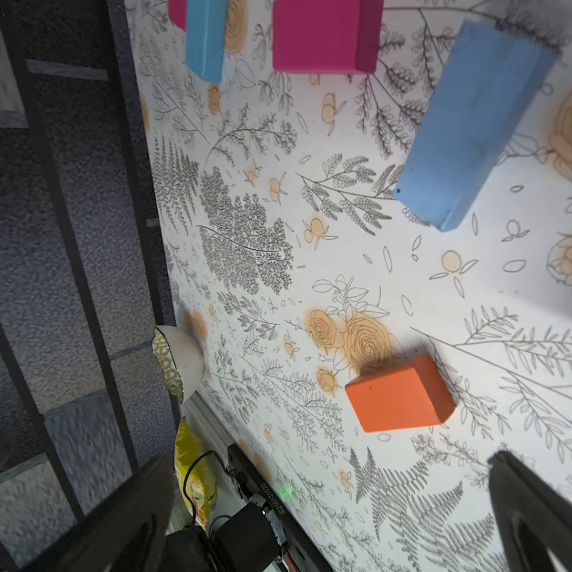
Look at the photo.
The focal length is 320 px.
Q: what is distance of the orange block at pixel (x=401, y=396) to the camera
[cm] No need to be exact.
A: about 17 cm
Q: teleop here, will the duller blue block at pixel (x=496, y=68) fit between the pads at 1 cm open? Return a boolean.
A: false
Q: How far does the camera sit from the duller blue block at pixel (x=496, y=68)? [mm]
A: about 103 mm
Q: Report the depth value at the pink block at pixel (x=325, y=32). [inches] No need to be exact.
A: about 6 in
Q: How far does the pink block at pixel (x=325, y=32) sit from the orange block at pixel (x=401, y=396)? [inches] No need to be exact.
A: about 7 in
